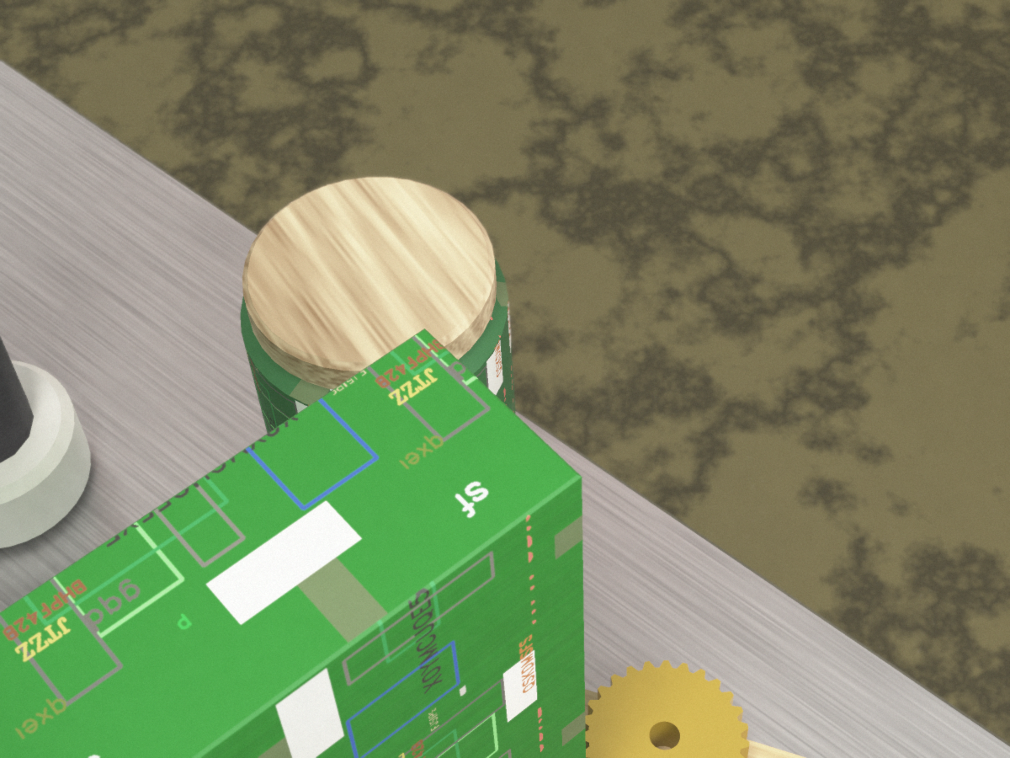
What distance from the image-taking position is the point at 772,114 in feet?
5.928

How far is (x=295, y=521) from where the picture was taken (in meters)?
0.418

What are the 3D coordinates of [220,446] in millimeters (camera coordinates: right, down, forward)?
(-110, 26, 699)

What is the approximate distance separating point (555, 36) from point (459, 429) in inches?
59.23

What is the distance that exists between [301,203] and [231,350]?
15.0cm

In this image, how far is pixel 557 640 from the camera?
1.559 ft

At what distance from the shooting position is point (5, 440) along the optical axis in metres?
0.650

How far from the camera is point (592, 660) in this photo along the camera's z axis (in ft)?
2.089

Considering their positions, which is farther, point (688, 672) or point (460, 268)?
point (688, 672)

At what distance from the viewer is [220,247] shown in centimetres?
76.1

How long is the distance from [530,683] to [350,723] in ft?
0.237

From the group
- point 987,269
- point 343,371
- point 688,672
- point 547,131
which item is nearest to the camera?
point 343,371

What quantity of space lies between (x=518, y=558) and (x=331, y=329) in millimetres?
154

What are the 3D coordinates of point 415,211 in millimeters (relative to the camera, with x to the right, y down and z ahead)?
(-29, -55, 587)

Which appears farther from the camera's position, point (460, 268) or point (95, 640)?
point (460, 268)

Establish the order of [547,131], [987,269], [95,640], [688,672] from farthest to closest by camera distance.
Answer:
[547,131] > [987,269] > [688,672] > [95,640]

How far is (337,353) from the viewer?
0.554m

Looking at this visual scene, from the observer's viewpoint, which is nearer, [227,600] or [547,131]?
[227,600]

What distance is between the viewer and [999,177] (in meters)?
1.744

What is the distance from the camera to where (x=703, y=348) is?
1.634 metres

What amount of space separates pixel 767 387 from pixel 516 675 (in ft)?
3.802

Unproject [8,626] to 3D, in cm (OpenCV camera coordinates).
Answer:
(-11.2, 5.6, 40.5)

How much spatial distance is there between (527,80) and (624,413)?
1.420 feet
